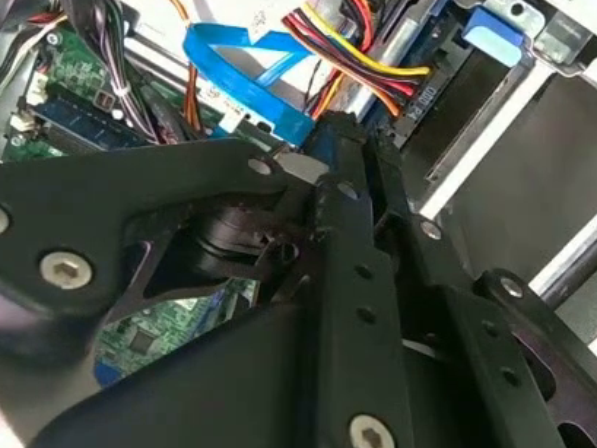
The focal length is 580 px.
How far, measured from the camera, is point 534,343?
10.7 cm

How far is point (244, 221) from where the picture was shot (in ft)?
0.360

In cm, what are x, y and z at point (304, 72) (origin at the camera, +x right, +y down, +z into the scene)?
(0.3, -8.5, 32.0)

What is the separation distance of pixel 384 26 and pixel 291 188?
127 mm

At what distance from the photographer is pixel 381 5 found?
25.3 cm

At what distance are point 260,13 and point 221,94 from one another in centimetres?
9.9

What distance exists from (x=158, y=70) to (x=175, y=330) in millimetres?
183

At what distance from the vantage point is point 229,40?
0.196 meters

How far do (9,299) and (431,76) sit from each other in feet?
0.419

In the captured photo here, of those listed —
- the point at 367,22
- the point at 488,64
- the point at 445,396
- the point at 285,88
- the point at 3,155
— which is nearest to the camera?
the point at 445,396

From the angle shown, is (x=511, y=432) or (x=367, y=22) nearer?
(x=511, y=432)

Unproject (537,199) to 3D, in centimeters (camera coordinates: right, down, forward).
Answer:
(10.2, -1.1, 24.2)

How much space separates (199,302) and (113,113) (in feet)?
0.467

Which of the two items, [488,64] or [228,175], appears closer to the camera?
[228,175]

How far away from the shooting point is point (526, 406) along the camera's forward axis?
7.9 cm

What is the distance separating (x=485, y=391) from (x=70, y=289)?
2.16 inches

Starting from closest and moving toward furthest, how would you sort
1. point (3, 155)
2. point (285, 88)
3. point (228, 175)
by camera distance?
point (228, 175) < point (285, 88) < point (3, 155)

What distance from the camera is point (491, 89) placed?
168mm

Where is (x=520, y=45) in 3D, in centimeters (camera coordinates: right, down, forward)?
(6.2, -5.0, 15.8)

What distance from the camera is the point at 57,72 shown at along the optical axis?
0.326 meters

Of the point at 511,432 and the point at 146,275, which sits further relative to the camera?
the point at 146,275

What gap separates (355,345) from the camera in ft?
0.246

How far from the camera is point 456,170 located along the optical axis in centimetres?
18.1
